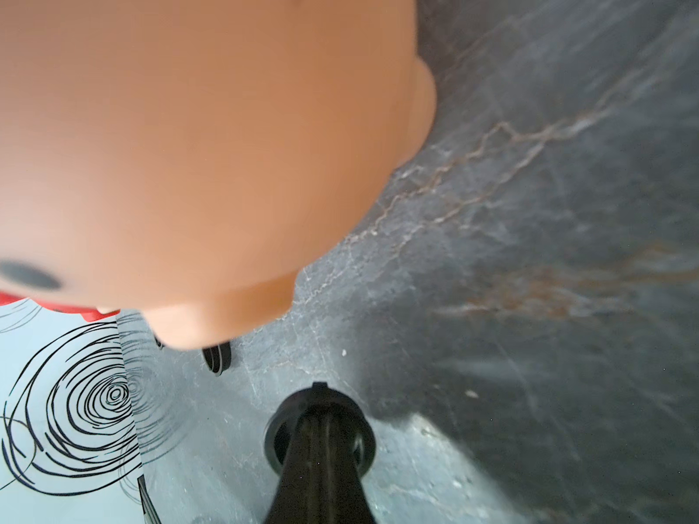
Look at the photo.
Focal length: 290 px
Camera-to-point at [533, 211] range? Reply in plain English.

Looks like 6.9 cm.

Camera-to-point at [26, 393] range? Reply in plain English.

Looks like 48.1 cm.

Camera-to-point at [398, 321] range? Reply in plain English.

Looks like 9.6 cm.

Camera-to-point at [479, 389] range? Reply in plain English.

Looks like 8.3 cm.

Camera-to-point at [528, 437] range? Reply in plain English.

Looks like 7.6 cm.

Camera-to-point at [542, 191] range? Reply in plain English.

Looks like 6.7 cm.

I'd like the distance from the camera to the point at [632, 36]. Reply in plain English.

Roughly 5.6 cm.

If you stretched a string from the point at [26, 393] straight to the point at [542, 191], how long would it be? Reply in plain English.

approx 80.2 cm

